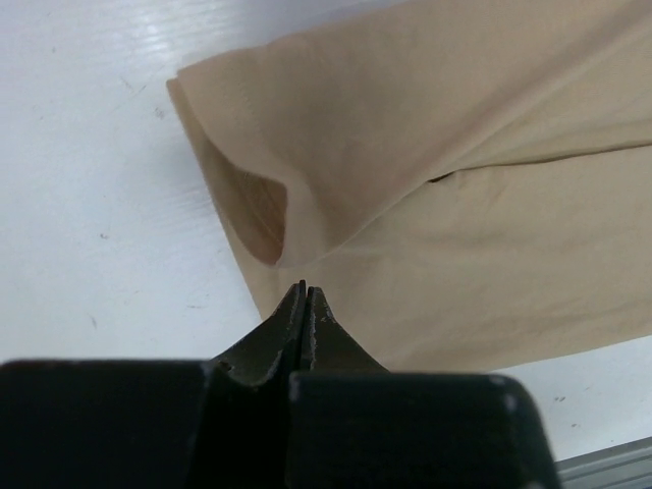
the tan cloth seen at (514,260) horizontal side vs hand:
right
TCP approach offset of the tan cloth:
2 inches
gap fingertips the folded-over sleeve:
3 inches
